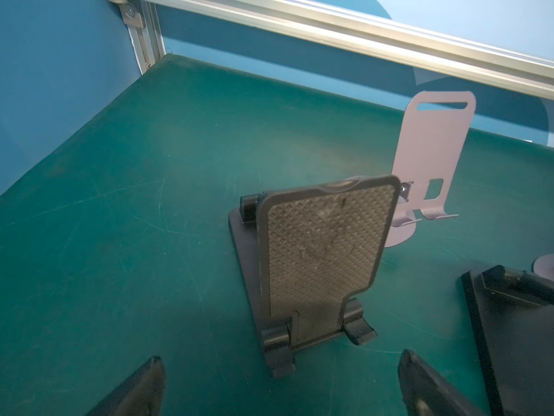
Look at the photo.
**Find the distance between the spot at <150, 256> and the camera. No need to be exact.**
That's 7 in.

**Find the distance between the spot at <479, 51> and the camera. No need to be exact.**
That's 11 in.

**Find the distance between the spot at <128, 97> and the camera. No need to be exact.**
That's 12 in.

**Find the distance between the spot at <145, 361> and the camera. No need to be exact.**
That's 5 in.

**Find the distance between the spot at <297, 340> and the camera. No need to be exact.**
That's 5 in.

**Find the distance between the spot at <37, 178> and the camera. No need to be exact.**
That's 8 in.

